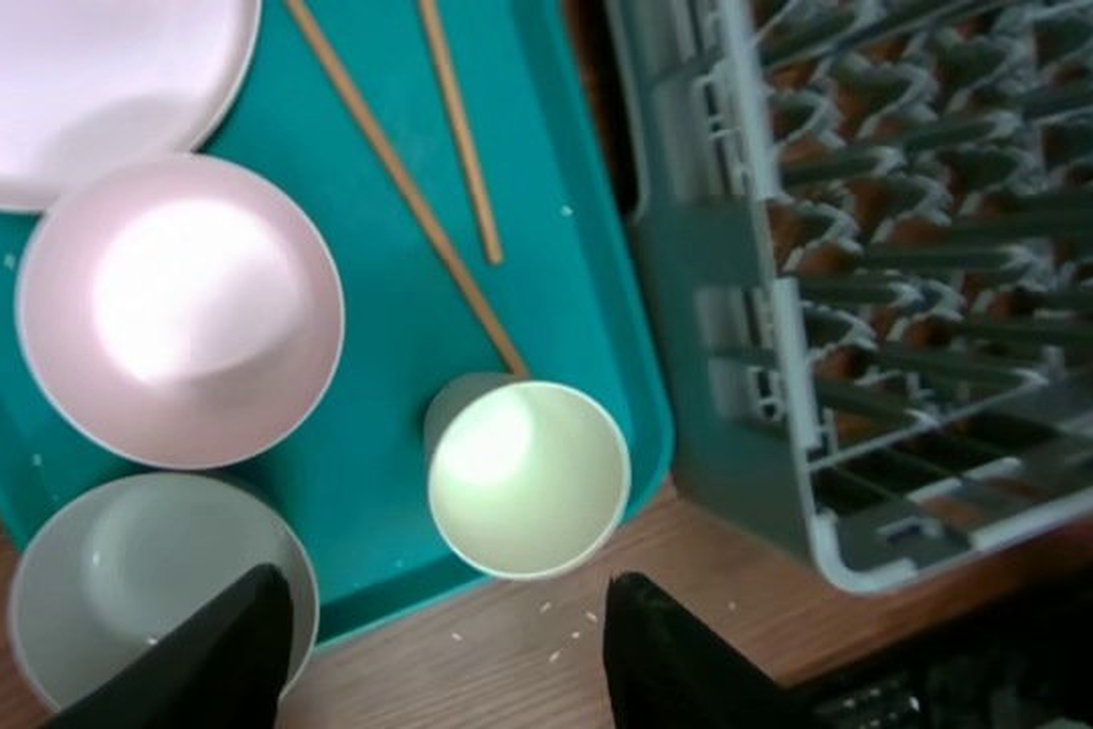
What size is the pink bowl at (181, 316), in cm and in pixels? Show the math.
Actual size: about 11.9 cm
Edge pixels: (40, 383), (324, 246)
Size in the image = sqrt((324 - 40)^2 + (383 - 246)^2) = 315 px
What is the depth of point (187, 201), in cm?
27.0
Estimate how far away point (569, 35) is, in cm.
30.4
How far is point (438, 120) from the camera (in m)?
0.302
